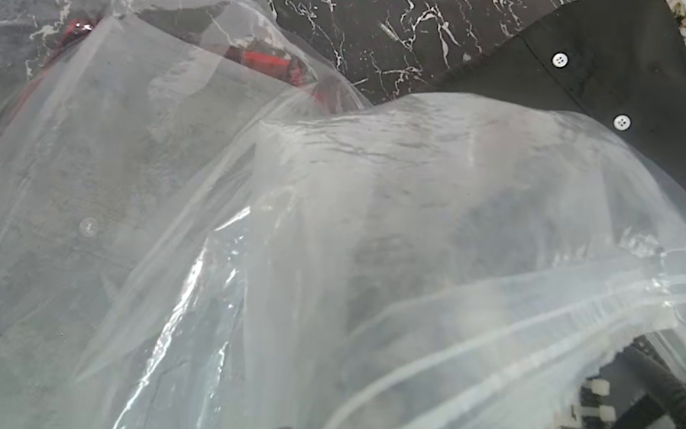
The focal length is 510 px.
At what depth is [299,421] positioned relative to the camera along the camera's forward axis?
9.6 centimetres

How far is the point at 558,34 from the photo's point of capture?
0.469m

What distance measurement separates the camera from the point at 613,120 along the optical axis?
45.1 centimetres

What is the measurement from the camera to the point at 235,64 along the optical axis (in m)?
0.417

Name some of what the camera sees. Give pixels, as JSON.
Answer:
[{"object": "zip-seal strip", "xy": [537, 330]}]

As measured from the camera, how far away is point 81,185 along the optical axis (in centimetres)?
33.0

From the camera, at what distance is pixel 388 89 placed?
0.489 m

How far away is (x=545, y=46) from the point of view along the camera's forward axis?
0.465m
